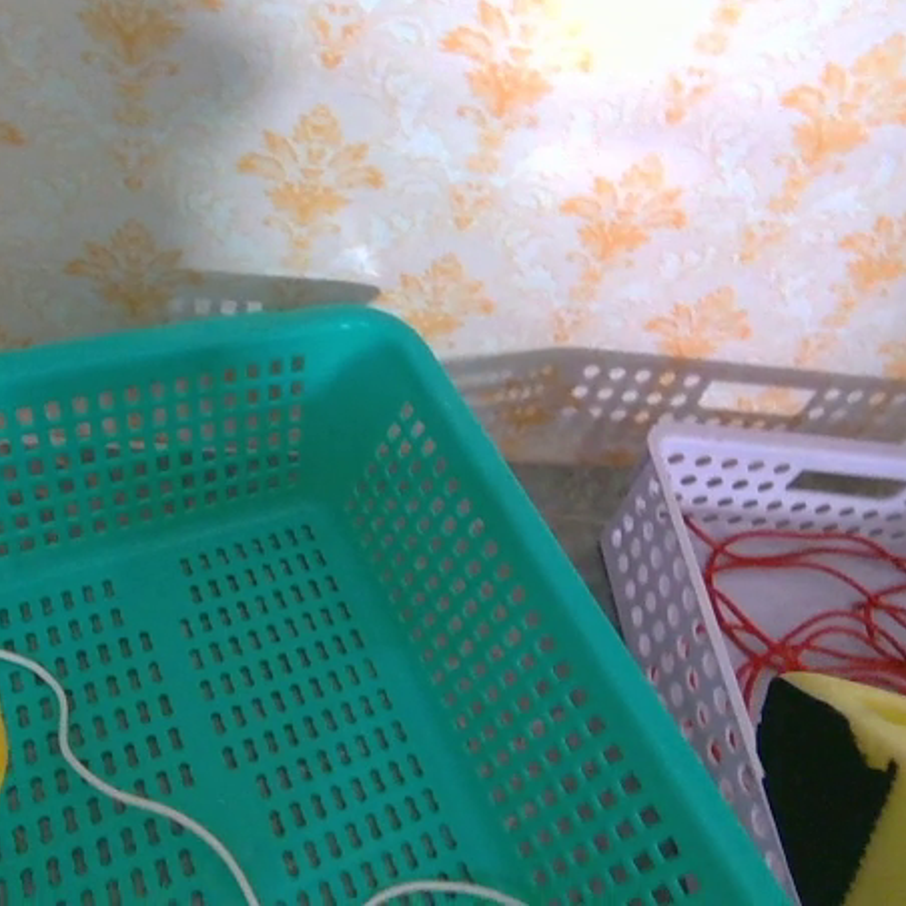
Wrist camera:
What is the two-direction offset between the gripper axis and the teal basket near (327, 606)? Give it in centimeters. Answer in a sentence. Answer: It's 2.0 centimetres to the left and 16.6 centimetres down in the gripper's frame.
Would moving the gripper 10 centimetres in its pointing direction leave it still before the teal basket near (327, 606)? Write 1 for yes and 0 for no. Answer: 1
